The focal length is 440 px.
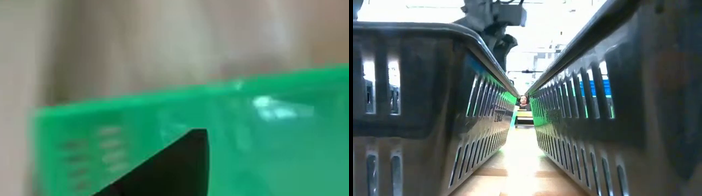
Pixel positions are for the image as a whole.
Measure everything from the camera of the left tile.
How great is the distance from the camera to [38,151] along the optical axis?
0.206m

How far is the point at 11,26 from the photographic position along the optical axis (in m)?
0.225

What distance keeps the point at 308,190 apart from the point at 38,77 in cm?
14.1

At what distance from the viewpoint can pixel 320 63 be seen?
0.193 metres

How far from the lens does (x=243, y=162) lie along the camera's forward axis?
0.214 m

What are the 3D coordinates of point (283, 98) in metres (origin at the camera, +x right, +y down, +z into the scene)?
(0.052, 0.000, 0.201)

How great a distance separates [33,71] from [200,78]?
8.1cm

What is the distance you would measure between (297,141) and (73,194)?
0.108 metres

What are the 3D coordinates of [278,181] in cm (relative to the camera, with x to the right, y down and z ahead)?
(5.1, 4.1, 20.9)

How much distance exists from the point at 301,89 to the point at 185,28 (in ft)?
0.216

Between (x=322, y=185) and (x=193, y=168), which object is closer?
(x=193, y=168)

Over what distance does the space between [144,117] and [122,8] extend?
59 millimetres

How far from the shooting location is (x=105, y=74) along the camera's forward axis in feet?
0.807

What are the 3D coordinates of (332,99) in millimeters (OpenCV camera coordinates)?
(73, 1, 192)

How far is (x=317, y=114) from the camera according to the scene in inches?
7.72

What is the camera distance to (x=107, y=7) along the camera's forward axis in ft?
0.786

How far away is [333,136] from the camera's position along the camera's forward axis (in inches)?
7.66

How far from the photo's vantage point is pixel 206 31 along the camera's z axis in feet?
0.707

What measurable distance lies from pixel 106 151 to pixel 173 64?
5.4cm

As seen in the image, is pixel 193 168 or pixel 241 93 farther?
pixel 241 93
